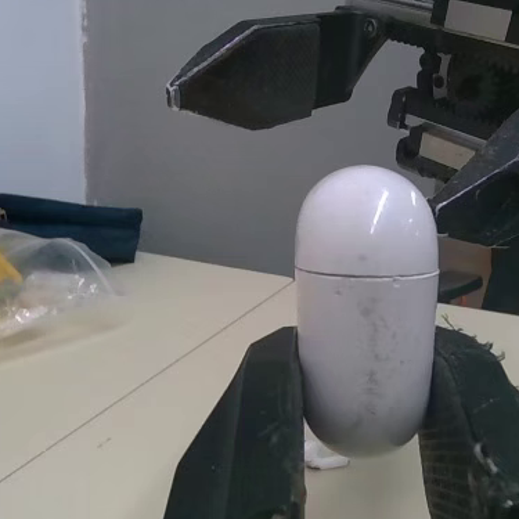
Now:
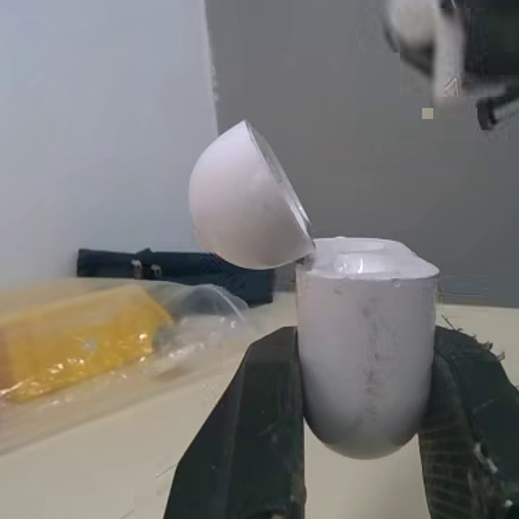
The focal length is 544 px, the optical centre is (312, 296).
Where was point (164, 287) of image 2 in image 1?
[11, 237]
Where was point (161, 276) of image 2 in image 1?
[6, 222]
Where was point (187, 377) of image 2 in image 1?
[35, 342]
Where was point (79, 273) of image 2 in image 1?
out of view
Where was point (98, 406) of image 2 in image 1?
out of view
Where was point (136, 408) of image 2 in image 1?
out of view
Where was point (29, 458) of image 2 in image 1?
out of view
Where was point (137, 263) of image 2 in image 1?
out of view
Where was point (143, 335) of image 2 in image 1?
out of view
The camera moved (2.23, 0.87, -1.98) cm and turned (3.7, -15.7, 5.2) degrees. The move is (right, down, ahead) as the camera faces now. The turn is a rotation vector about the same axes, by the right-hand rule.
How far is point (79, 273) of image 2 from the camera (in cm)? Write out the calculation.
Match in image 1: out of view, so can't triangulate
Depth ≈ 72.8 cm
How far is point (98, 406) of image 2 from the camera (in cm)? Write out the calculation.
Match in image 1: out of view, so can't triangulate
Depth ≈ 44.1 cm
